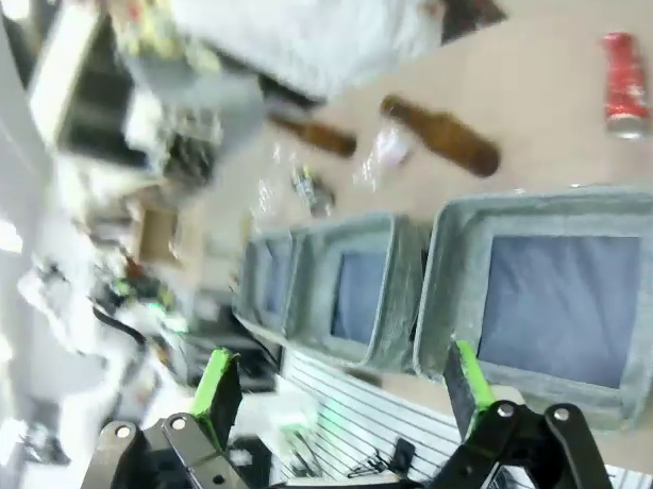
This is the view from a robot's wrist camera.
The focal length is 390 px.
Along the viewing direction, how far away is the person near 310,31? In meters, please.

0.806

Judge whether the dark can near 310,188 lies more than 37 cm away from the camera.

yep

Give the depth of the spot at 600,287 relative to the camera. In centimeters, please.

34.2

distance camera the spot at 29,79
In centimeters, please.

329.8

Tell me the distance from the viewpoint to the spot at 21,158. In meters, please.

2.979

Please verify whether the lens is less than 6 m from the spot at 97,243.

yep

